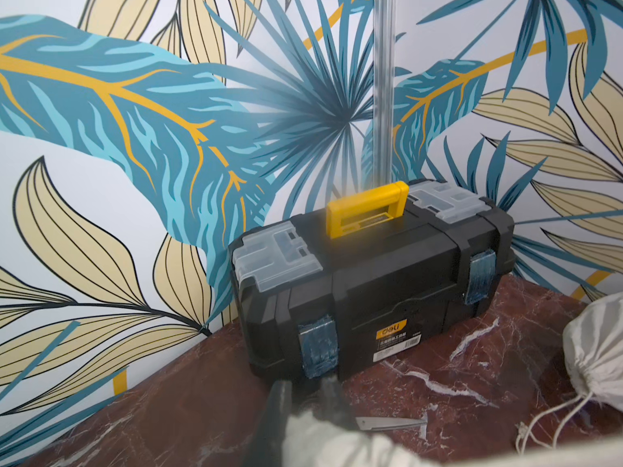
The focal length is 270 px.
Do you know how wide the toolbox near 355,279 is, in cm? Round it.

24

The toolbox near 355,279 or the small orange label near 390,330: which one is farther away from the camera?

small orange label

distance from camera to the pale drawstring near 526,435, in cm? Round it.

33

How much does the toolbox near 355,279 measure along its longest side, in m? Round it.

0.39

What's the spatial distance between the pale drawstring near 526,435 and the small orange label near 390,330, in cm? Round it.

18

